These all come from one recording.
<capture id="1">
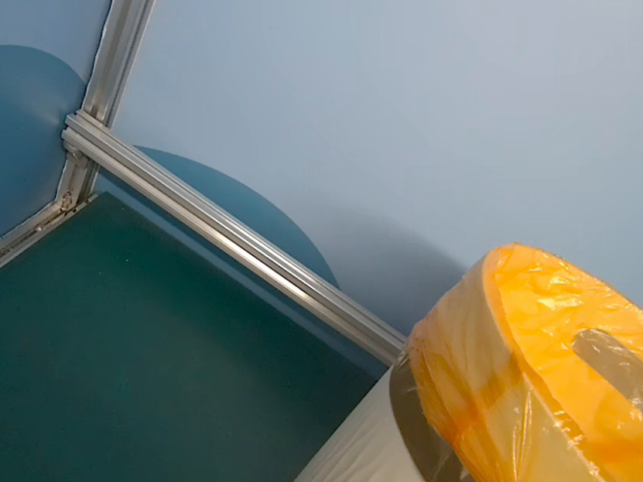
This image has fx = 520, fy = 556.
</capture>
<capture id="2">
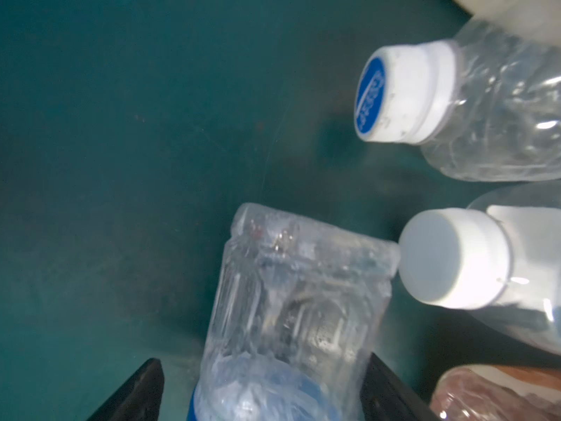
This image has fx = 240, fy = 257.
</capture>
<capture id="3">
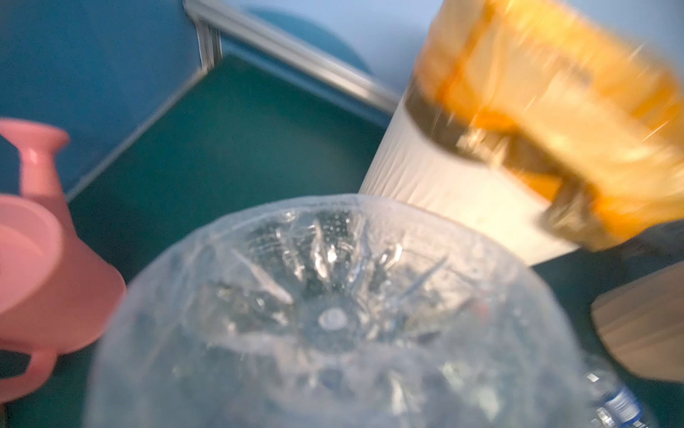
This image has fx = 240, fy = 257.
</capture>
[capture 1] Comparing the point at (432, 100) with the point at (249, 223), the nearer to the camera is the point at (432, 100).
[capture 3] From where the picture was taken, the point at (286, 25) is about forty-six centimetres away.
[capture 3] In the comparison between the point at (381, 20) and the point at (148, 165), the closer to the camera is the point at (148, 165).
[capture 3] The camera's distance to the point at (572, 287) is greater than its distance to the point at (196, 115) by thirteen centimetres.
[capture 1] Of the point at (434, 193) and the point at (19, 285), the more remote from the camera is the point at (434, 193).
